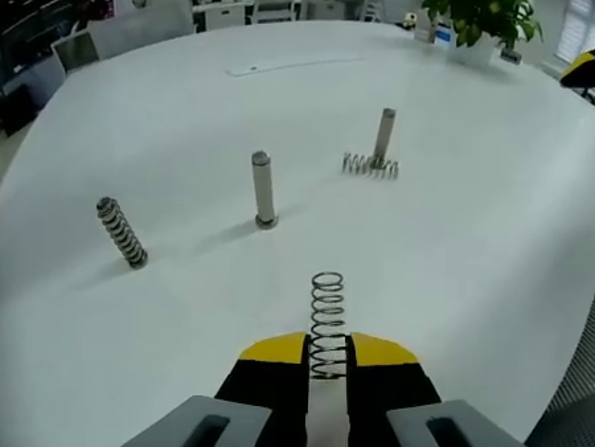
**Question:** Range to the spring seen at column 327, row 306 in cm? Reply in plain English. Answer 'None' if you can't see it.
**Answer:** It's 16.4cm away.

